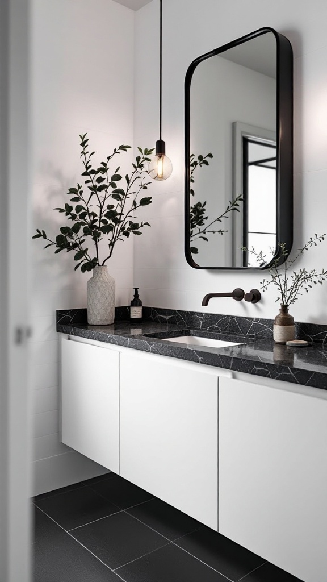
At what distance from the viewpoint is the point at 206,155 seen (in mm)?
2383

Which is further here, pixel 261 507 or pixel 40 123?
pixel 40 123

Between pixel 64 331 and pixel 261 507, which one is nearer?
pixel 261 507

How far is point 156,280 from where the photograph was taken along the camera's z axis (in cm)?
276

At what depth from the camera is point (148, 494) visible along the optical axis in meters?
2.46

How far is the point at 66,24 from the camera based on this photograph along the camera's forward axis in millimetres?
2572

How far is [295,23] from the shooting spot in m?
2.02

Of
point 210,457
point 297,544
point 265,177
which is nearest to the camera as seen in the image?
point 297,544

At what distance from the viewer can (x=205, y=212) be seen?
2395 millimetres

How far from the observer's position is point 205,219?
94.3 inches

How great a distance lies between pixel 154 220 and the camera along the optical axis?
2.78 m

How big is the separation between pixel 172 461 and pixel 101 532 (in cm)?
54

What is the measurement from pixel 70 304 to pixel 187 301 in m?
0.63

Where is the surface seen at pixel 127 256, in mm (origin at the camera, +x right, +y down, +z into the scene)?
(-217, -210, 2906)

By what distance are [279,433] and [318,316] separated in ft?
2.10

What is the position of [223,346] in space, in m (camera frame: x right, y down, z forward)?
(0.27, 0.25, 2.22)

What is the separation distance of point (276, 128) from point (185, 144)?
58 centimetres

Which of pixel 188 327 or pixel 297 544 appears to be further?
pixel 188 327

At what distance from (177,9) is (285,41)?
2.90ft

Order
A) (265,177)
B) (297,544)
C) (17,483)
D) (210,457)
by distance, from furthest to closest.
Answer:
1. (265,177)
2. (210,457)
3. (297,544)
4. (17,483)

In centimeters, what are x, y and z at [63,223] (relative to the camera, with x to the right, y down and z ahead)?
(-54, -36, 259)

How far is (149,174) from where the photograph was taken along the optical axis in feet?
8.56

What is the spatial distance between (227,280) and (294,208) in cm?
48
